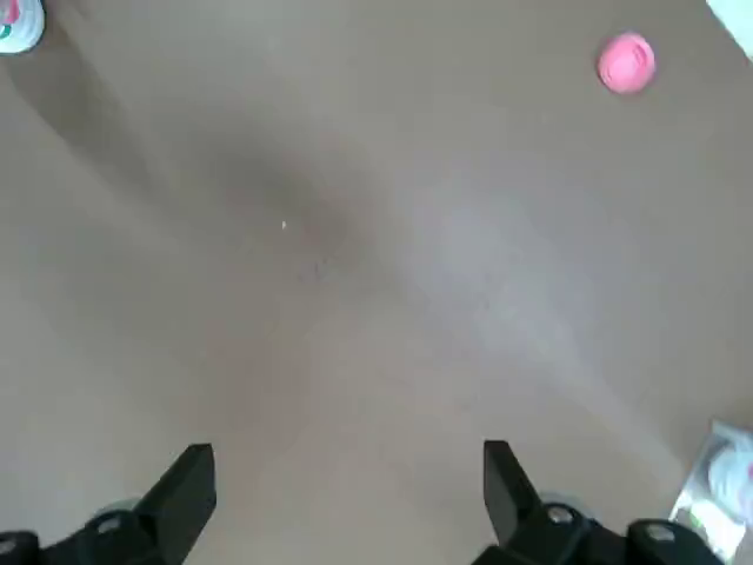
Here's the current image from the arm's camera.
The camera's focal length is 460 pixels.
**Question:** Relative to the TCP, is the pink cap off to the right? Answer in JSON.
**Answer:** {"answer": true}

